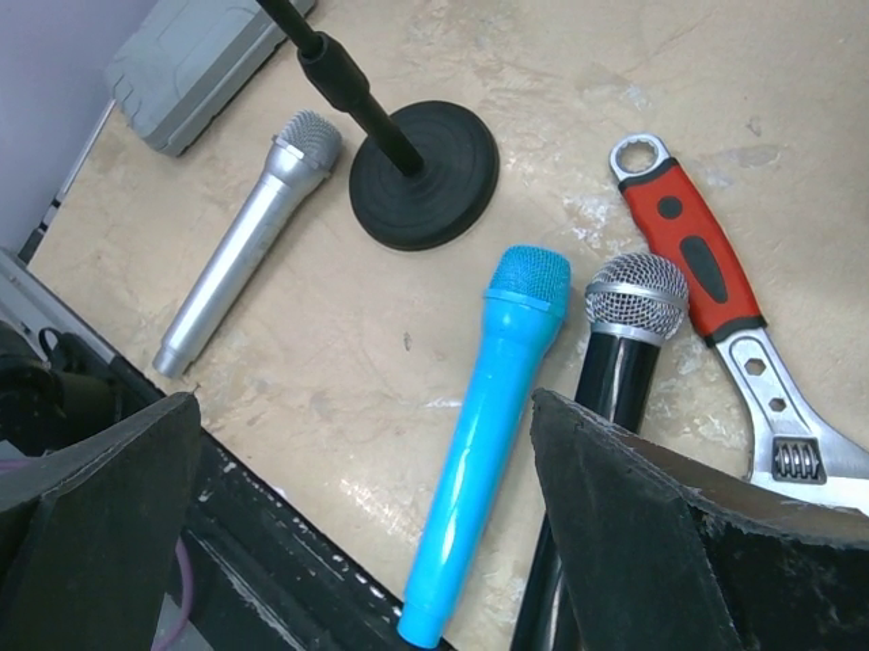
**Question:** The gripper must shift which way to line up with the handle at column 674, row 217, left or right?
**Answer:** Right

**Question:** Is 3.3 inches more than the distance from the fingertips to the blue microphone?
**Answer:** Nope

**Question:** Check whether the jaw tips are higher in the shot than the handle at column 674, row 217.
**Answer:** Nope

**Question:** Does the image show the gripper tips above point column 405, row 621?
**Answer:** Yep

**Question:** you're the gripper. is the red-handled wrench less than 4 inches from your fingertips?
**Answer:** Nope

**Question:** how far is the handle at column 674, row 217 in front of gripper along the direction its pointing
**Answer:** 7.3 inches

